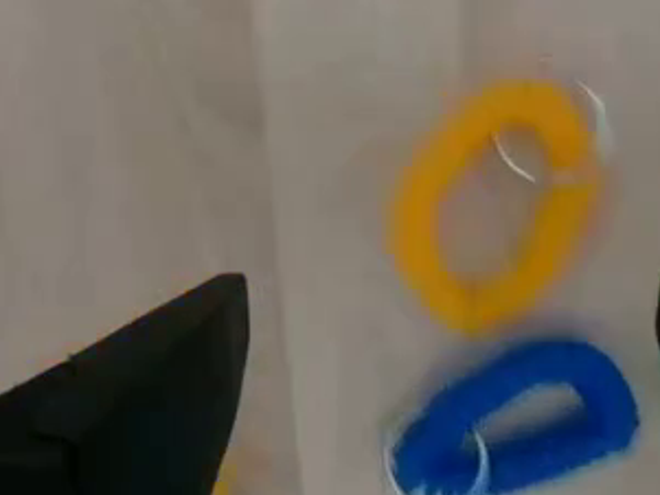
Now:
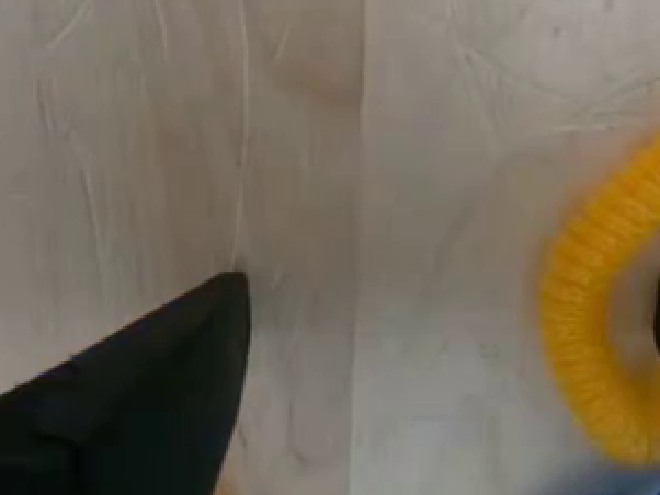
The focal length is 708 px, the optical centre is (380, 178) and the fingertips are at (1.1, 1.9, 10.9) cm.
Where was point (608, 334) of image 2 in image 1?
[439, 252]
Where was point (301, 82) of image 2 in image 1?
[232, 112]
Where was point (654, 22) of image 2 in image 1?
[433, 50]
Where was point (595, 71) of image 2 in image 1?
[403, 84]
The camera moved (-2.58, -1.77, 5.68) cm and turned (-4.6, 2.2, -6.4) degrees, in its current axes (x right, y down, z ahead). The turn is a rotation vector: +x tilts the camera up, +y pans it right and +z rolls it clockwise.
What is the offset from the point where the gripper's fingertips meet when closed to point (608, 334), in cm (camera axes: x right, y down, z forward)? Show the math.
Match in image 1: (439, 252)
Lens distortion: small
With the camera's turn undone = (439, 252) rotated by (4.6, -2.2, 6.4) degrees = (406, 199)
Disparity in x = 406 - 608 = -202 px
Pixels from centre = 406 - 380 = 26 px
Depth = (focal length * move right - pixels from centre * move ahead) / disparity = (708 * (-2.58) - 26 * 5.68) / (-202) = (-1826.64 - 147.68) / (-202) = -1974.32 / (-202) = 9.8 cm
Right of the camera = (x - centre x) * depth / focal length = (608 - 380) * 9.8 / 708 = 3.2 cm
Down from the camera = (y - centre y) * depth / focal length = (334 - 178) * 9.8 / 708 = 2.2 cm
Offset = (right, down, depth) - fingertips = (3.2, 2.2, 9.8) - (1.1, 1.9, 10.9) = (2.1, 0.3, -1.1) cm
Is that point where the fingertips would close? maybe
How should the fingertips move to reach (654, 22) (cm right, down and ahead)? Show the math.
Match in image 1: (433, 50)
Lens distortion: small
With the camera's turn undone = (433, 50) rotated by (4.6, -2.2, 6.4) degrees = (424, -4)
Disparity in x = 424 - 654 = -230 px
Pixels from centre = 424 - 380 = 44 px
Depth = (focal length * move right - pixels from centre * move ahead) / disparity = (708 * (-2.58) - 44 * 5.68) / (-230) = (-1826.64 - 249.92) / (-230) = -2076.56 / (-230) = 9.0 cm
Right of the camera = (x - centre x) * depth / focal length = (654 - 380) * 9.0 / 708 = 3.5 cm
Down from the camera = (y - centre y) * depth / focal length = (22 - 178) * 9.0 / 708 = -2.0 cm
Offset = (right, down, depth) - fingertips = (3.5, -2.0, 9.0) - (1.1, 1.9, 10.9) = (2.4, -3.9, -1.9) cm
Is that point where the fingertips would close? no
